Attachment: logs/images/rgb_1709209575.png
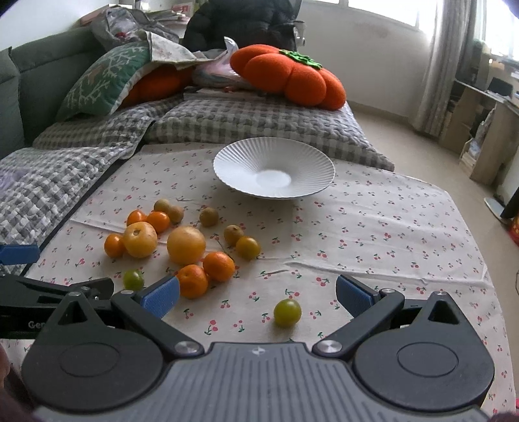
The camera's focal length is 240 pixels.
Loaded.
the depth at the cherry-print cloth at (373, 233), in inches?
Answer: 14.2
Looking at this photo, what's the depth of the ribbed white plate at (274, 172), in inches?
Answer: 18.1
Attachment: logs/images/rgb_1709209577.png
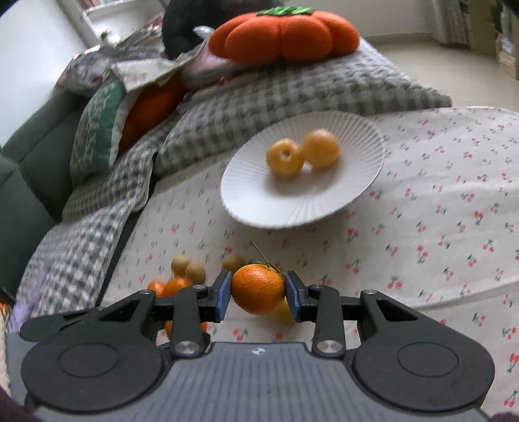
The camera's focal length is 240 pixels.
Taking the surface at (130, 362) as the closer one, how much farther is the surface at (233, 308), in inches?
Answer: 8.0
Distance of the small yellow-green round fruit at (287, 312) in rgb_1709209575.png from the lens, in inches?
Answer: 9.3
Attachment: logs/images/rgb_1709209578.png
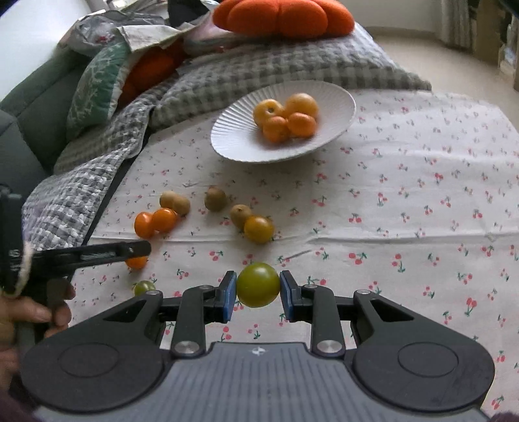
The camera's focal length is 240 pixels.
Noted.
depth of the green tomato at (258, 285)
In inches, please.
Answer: 5.0
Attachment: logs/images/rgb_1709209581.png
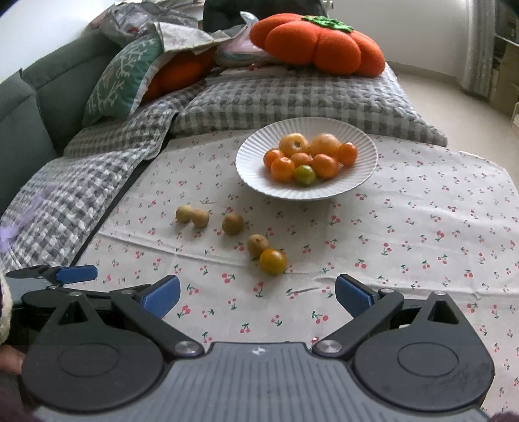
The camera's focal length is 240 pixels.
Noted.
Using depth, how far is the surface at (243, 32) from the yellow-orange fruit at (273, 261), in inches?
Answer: 28.5
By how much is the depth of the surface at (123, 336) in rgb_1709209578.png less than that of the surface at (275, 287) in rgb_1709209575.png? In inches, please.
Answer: 8.9
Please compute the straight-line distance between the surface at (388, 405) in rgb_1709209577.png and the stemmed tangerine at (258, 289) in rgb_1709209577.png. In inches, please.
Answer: 3.7
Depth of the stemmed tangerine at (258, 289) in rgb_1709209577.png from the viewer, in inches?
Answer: 4.9
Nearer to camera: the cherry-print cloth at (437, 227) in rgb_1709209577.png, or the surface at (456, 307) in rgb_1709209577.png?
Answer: surface at (456, 307) in rgb_1709209577.png
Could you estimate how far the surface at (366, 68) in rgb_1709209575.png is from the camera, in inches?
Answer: 73.0
